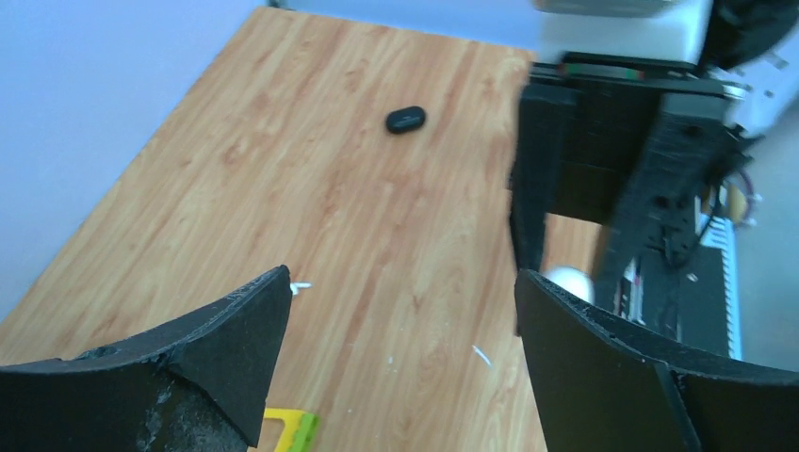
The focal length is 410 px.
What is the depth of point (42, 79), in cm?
49.4
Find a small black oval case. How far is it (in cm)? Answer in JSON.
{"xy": [403, 120], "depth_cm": 62.5}
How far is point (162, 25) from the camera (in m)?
0.630
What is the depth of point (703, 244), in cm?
52.3
